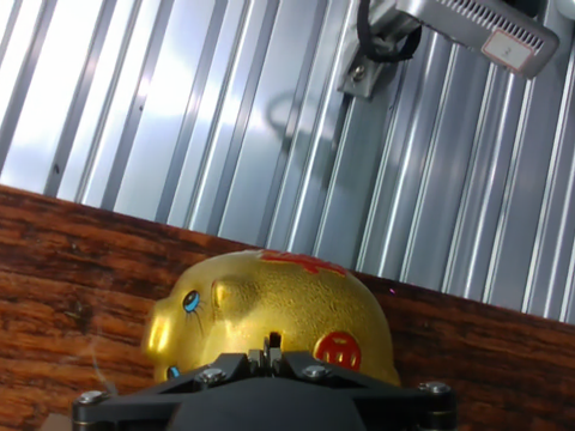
### Tell me the distance from the viewpoint to the surface at 503,121.
0.484 m

### Guess how far the surface at 327,127 is from the lens.
0.443 m

### If I'm looking through this camera, how far away is the surface at 76,390?
0.381 m

### Next, the distance between the surface at 497,315 and the surface at 327,127.
0.216 m

### How far back from the lens is the surface at 98,42?
0.402 m

### Which one is more distant from the lens: the surface at 181,56 or the surface at 255,296?
the surface at 181,56

